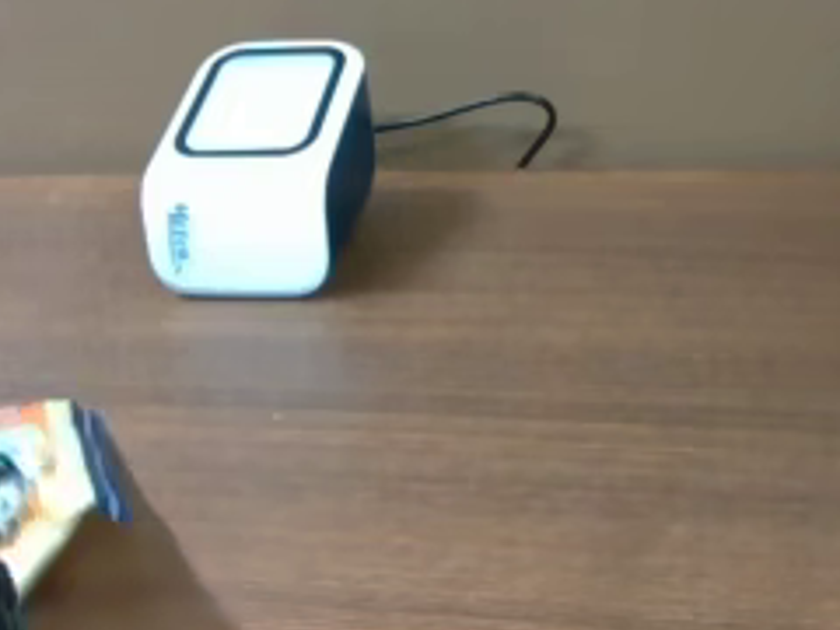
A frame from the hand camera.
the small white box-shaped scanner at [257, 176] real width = 10 centimeters
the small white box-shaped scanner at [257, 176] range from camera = 51 centimeters
